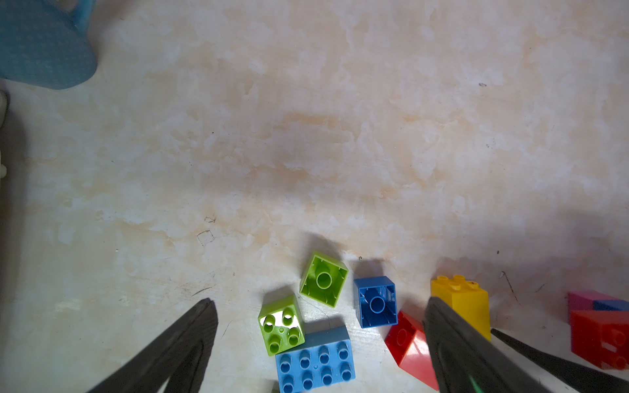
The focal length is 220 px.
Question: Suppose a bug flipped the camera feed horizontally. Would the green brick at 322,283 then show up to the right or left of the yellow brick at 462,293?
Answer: Right.

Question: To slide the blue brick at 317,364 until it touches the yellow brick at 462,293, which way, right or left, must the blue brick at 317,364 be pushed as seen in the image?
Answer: Right.

